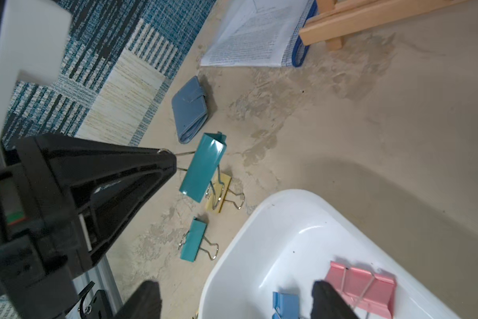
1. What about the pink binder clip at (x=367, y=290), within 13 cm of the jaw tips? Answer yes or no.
No.
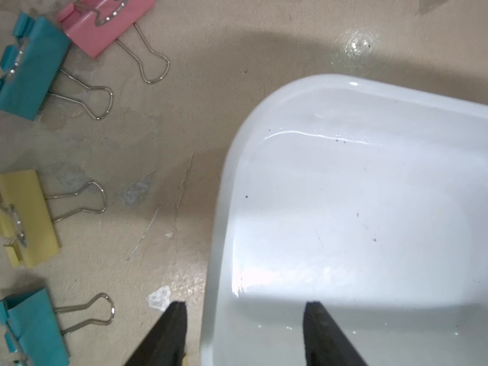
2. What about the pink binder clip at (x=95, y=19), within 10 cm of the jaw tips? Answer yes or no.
No.
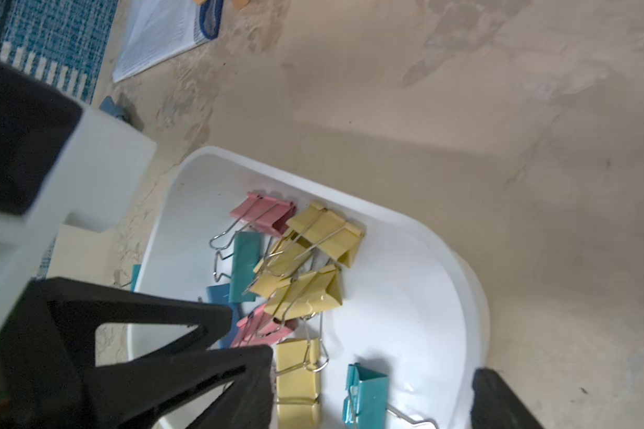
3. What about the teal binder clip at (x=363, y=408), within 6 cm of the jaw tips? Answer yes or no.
No.
